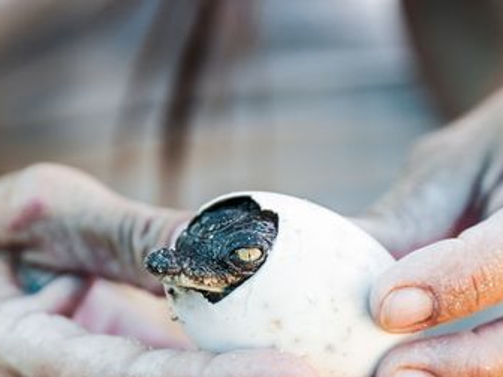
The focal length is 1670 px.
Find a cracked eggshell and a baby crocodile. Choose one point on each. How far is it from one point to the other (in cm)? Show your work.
Cracked eggshell: pixel (300, 293), depth ≈ 48.1 cm
Baby crocodile: pixel (217, 249), depth ≈ 48.5 cm
Offset in the image plane ≈ 2.7 cm
Depth offset = 48.5 − 48.1 = 0.4 cm
Total distance = √(offset in the image plane² + depth offset²) = √(2.7² + 0.4²) = 2.7 cm
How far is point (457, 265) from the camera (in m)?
0.492
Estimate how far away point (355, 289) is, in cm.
48.9
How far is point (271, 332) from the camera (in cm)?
48.1
